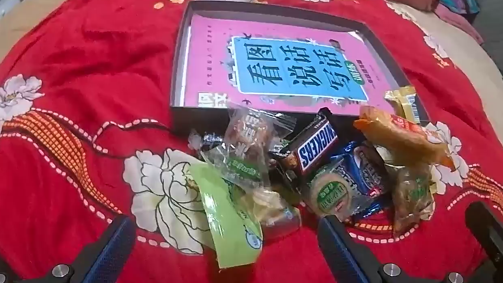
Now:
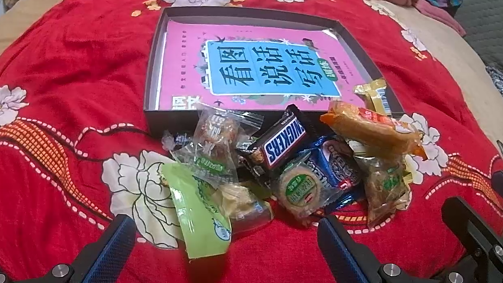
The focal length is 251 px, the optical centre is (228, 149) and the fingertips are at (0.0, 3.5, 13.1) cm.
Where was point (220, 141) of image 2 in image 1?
[255, 143]
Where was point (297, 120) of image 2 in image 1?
[329, 124]
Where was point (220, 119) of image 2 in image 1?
[254, 120]
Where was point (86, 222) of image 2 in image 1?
[104, 223]
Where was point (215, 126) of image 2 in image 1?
[249, 126]
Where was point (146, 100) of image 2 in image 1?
[172, 96]
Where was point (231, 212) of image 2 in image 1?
[261, 218]
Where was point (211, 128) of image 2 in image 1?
[245, 129]
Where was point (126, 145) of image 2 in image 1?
[149, 142]
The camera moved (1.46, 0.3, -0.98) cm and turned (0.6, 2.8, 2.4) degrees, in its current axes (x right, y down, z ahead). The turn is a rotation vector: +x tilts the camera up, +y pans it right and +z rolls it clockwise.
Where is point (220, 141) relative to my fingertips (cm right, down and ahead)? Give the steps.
In image 1: (255, 143)
Lens distortion: small
With the camera's turn undone = (255, 143) rotated by (-0.6, -2.8, -2.4) degrees = (242, 145)
Shift in x = 242 - 220 = 22 px
Pixels from centre = 242 - 228 = 14 px
Depth = (focal length * move right - pixels from centre * move ahead) / shift = (251 * 1.46 - 14 * (-0.98)) / 22 = (366.46 - (-13.72)) / 22 = 380.18 / 22 = 17.3 cm
Right of the camera = (x - centre x) * depth / focal length = (220 - 228) * 17.3 / 251 = -0.6 cm
Down from the camera = (y - centre y) * depth / focal length = (141 - 149) * 17.3 / 251 = -0.6 cm
From the fingertips = (right, down, depth) - fingertips = (-0.6, -0.6, 17.3) - (0.0, 3.5, 13.1) = (-0.6, -4.1, 4.2) cm
If I closed now, would that point be between the fingertips? no
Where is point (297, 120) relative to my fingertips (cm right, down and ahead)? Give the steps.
In image 1: (329, 124)
Lens distortion: too large to triangulate
Depth: about 21.8 cm
Right of the camera = (x - centre x) * depth / focal length = (297 - 228) * 21.8 / 251 = 6.0 cm
Down from the camera = (y - centre y) * depth / focal length = (120 - 149) * 21.8 / 251 = -2.5 cm
From the fingertips = (right, down, depth) - fingertips = (6.0, -2.5, 21.8) - (0.0, 3.5, 13.1) = (6.0, -6.0, 8.7) cm
If I closed now, would that point be between the fingertips? no
